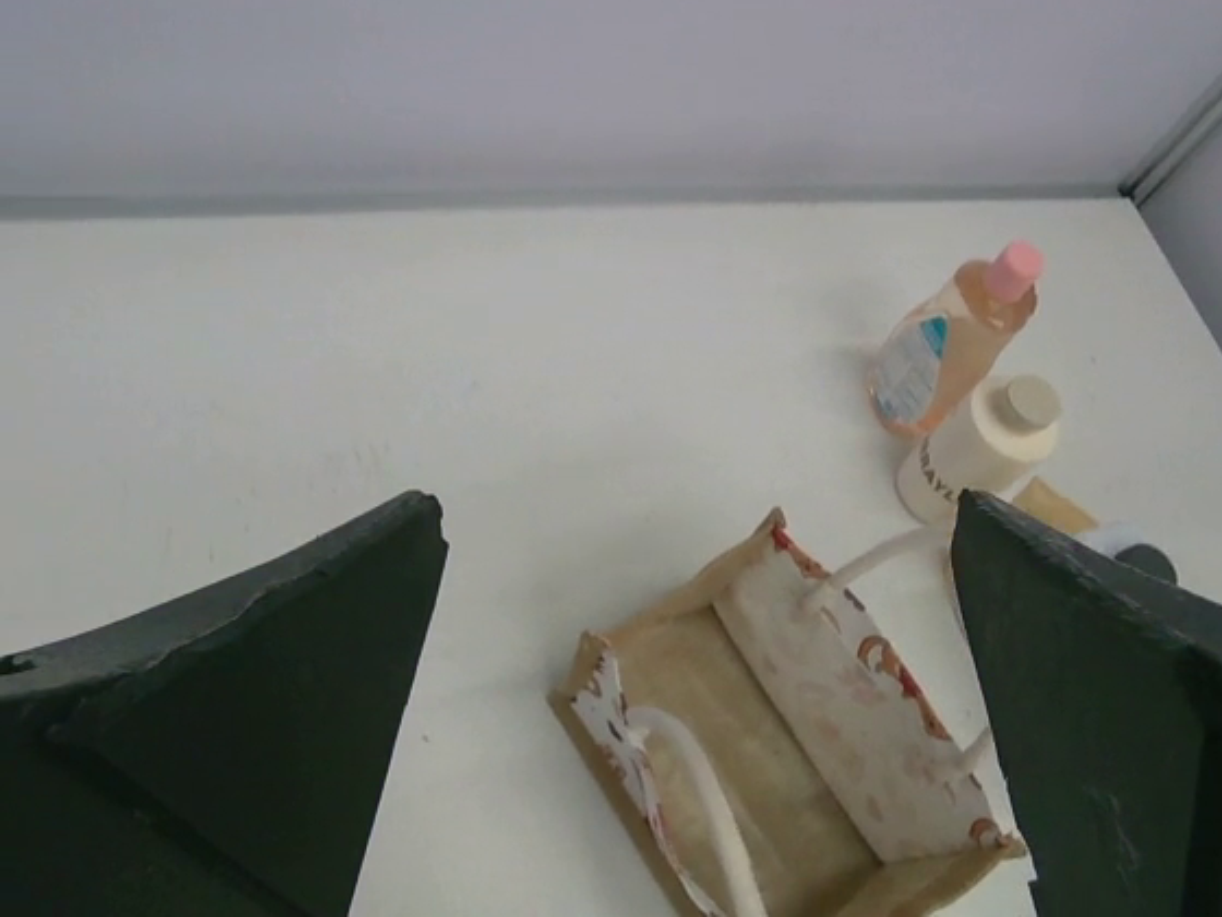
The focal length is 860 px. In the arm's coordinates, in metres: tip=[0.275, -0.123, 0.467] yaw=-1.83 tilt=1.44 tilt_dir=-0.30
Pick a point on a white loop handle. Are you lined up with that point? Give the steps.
White loop handle: at (642, 719)
Where the gripper would land, going straight down: (514, 811)
Error right in the picture ~ 0.047 m
Error up in the picture ~ 0.025 m
Picture right, in the arm's axes = (cos(yaw), sin(yaw)) = (cos(-1.83), sin(-1.83)) = (-0.256, -0.967)
Picture up, in the arm's axes = (-sin(yaw), cos(yaw)) = (0.967, -0.256)
Move = error right * picture right + error up * picture up = 0.047 * (-0.256, -0.967) + 0.025 * (0.967, -0.256) = (0.012, -0.052) m
Target = tip + move = (0.275, -0.123) + (0.012, -0.052) = (0.287, -0.175) m
Length of the move = sqrt(0.012**2 + (-0.052)**2) = 0.053 m
Lined up (within 0.02 m)? 0.053 >= 0.02, so no
